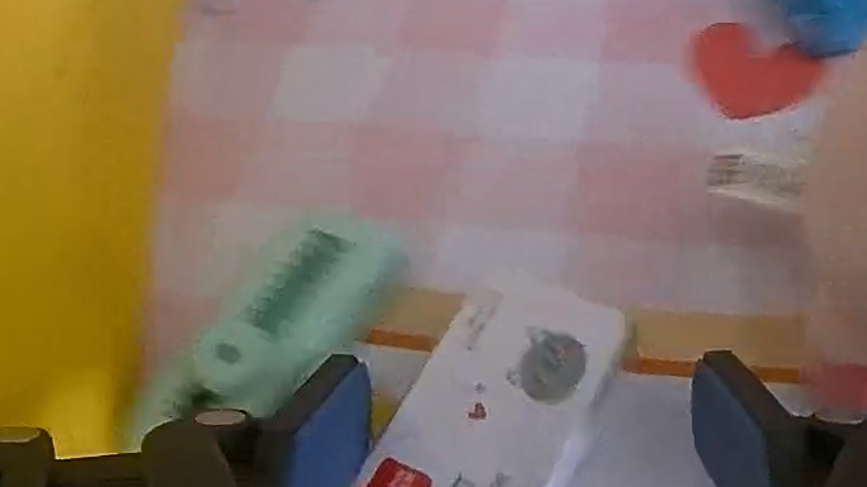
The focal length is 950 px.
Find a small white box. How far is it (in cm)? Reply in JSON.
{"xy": [475, 458], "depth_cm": 15.4}
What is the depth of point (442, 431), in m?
0.157
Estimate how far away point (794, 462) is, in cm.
9.6
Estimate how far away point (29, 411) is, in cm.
13.1
